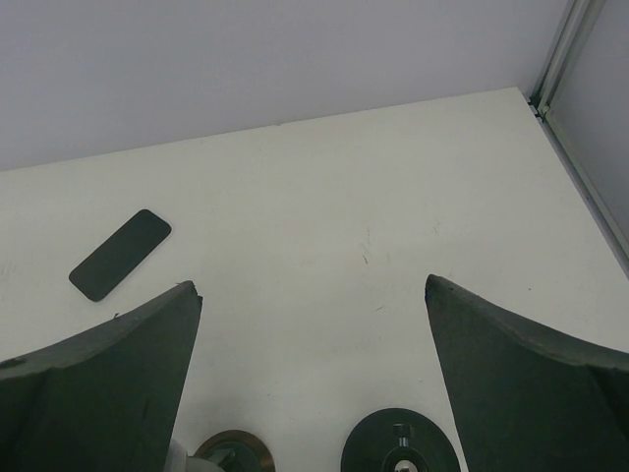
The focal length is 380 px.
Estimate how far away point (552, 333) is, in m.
0.088
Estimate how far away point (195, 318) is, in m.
0.144
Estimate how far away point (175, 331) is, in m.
0.124
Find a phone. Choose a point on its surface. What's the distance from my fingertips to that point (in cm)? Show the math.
Where the fingertips would meet: at (312, 286), depth ≈ 14.9 cm
Phone: at (105, 267), depth ≈ 54.0 cm
Ahead = object depth − fingertip depth = 54.0 − 14.9 = 39.1 cm
Right of the fingertips ≈ -29.6 cm
Down from the fingertips ≈ 2.0 cm
Straight-line distance = √(ahead² + right² + down²) = √(39.1² + (-29.6)² + 2.0²) = 49.1 cm
